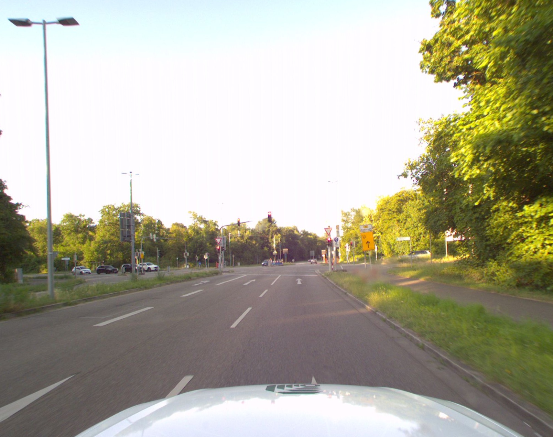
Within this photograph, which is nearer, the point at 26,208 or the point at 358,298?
the point at 358,298

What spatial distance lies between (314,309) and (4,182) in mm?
47941

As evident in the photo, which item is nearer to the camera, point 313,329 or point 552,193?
point 313,329

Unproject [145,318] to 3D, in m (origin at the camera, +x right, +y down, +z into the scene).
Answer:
(-3.48, 2.64, 8.76)

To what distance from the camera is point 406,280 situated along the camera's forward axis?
55.0ft

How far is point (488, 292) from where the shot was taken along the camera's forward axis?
34.3 ft

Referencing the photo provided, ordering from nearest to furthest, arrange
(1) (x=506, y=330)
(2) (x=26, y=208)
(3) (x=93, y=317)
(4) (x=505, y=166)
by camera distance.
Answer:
1. (1) (x=506, y=330)
2. (3) (x=93, y=317)
3. (4) (x=505, y=166)
4. (2) (x=26, y=208)

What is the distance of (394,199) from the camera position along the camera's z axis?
248ft

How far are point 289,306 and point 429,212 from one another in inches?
453

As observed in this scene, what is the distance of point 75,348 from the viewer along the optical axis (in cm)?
581

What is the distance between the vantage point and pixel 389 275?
21.5m

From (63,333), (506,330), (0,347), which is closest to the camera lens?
(506,330)

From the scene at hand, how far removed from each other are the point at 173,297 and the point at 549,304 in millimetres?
12232

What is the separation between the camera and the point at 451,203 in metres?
16.5

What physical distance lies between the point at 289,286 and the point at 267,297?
496 centimetres

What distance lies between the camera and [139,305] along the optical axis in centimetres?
1143

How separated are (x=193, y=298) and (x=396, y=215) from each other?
6695 cm

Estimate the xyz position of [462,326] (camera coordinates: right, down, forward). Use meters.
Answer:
(3.14, 1.79, 5.33)

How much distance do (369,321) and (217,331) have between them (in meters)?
3.43

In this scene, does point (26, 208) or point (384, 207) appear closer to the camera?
point (26, 208)

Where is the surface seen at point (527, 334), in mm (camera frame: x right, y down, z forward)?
(3476, 1578, 4336)

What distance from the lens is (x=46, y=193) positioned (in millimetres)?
12537

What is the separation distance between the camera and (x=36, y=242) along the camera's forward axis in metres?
30.1
